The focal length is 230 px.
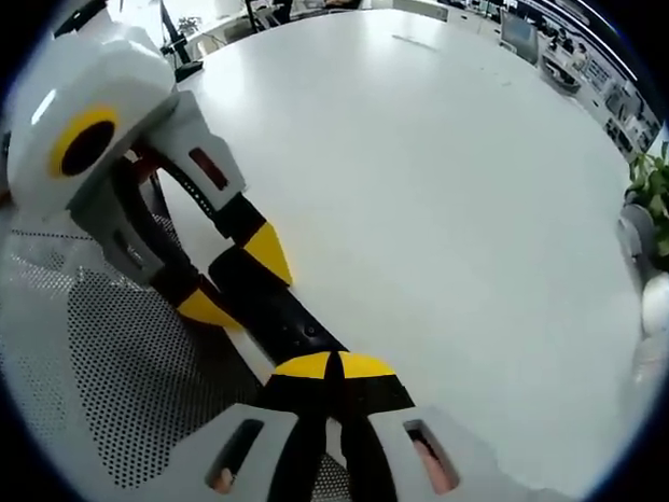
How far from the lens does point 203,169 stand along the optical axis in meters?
0.09

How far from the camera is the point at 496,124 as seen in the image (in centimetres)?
20.4

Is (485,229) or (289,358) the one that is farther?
(485,229)

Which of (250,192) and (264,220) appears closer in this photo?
(264,220)

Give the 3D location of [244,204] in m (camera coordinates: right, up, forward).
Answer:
(-0.049, 0.025, 0.114)

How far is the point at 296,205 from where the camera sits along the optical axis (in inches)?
6.99

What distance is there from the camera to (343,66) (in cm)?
27.3

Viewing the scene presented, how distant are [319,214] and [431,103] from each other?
0.21 metres

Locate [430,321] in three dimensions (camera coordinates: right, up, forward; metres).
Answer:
(0.064, -0.047, 0.137)

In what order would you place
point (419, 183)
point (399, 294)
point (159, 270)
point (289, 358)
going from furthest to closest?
point (419, 183)
point (399, 294)
point (289, 358)
point (159, 270)

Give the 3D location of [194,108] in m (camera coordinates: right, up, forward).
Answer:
(-0.066, 0.067, 0.075)

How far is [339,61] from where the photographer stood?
11.10 inches

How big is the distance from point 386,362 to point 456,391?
5.7 centimetres

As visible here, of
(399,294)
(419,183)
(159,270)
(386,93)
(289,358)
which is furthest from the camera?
(386,93)

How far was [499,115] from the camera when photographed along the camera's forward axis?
0.21 metres

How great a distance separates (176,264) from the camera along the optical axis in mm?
103

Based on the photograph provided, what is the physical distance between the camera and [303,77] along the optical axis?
0.876 ft

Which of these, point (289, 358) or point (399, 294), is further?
point (399, 294)

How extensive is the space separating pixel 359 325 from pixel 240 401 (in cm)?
10.1

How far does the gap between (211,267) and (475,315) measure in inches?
7.62

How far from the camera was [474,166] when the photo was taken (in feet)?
0.59

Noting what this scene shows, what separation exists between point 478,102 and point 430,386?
349mm

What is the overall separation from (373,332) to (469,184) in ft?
0.50
